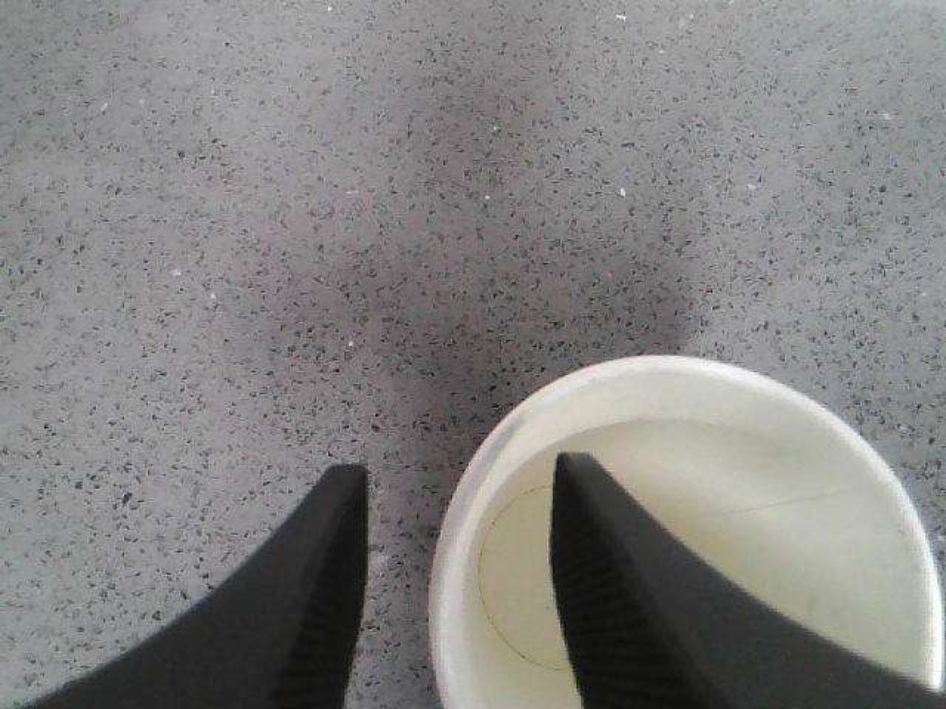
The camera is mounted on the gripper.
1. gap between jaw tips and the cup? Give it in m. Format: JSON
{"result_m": 0.073}
